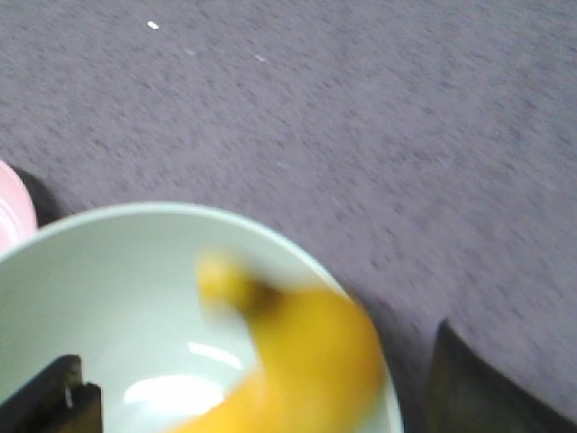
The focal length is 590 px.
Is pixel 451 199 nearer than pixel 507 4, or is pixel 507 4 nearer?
pixel 451 199

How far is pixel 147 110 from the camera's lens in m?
0.40

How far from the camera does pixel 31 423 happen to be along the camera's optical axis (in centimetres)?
8.4

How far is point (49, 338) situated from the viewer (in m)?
0.26

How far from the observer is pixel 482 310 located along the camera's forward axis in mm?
302

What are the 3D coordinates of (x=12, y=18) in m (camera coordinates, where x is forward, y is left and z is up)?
(0.465, 0.219, 0.157)

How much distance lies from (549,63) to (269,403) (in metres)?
0.29

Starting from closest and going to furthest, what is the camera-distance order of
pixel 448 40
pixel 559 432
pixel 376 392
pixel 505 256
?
pixel 559 432 → pixel 376 392 → pixel 505 256 → pixel 448 40

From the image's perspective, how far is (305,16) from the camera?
427 mm

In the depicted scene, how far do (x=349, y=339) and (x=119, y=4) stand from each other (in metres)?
0.37

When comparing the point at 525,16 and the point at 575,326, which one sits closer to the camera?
the point at 575,326

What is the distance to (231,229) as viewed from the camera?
236 mm

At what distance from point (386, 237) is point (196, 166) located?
4.93 inches

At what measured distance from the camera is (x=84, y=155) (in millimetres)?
380

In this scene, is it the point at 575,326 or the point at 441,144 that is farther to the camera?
the point at 441,144

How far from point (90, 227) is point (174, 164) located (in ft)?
0.44

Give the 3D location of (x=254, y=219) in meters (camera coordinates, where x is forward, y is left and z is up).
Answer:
(0.344, 0.020, -0.002)

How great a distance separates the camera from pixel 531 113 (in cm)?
36.1

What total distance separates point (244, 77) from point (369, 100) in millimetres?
86

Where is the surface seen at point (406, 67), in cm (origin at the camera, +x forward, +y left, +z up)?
(39.1, -7.6, 9.5)

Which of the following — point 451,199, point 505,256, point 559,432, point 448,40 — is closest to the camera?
point 559,432

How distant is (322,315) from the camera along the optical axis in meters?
0.20

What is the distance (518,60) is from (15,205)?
1.046 feet
